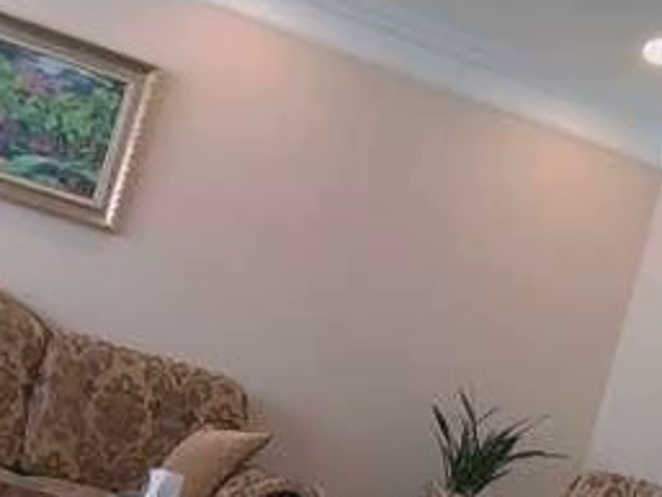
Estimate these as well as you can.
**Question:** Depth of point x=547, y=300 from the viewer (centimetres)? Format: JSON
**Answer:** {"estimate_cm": 439.1}

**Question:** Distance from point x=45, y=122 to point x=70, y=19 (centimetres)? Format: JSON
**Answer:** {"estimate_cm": 39.6}

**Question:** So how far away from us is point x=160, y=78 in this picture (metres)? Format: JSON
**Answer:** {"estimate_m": 3.864}

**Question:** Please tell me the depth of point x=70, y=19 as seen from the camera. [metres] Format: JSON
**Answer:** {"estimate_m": 3.774}

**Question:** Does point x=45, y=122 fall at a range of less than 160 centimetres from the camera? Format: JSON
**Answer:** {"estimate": false}

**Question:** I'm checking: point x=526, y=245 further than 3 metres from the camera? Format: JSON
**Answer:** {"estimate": true}

